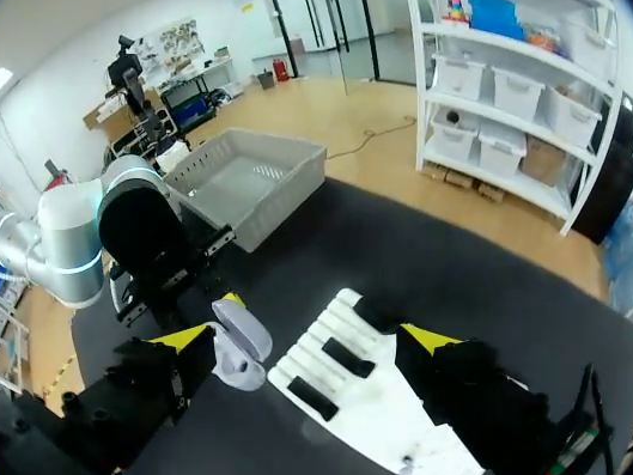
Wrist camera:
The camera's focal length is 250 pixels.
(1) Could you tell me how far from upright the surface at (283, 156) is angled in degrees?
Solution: 10°
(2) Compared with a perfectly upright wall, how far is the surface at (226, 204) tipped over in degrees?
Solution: 87°
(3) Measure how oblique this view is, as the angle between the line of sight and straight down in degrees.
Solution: 42°
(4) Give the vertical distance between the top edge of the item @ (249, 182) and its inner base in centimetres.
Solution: 7.9 centimeters
